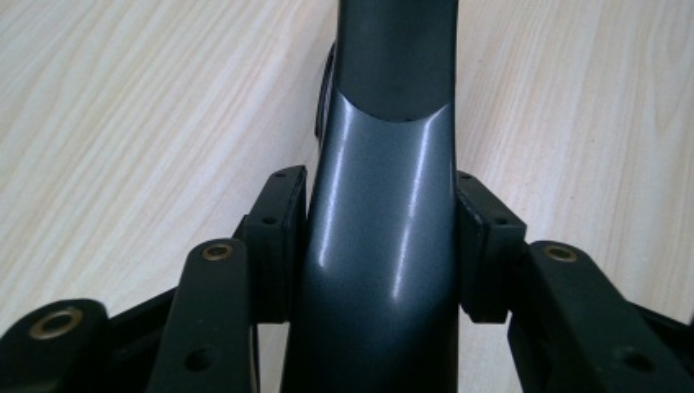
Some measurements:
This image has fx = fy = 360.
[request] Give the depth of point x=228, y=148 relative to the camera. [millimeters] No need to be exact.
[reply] 173
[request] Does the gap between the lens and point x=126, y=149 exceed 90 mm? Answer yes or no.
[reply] yes
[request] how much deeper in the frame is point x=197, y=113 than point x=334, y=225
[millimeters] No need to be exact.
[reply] 94
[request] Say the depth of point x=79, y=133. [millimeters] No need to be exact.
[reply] 173
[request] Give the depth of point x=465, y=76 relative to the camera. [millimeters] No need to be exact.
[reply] 191
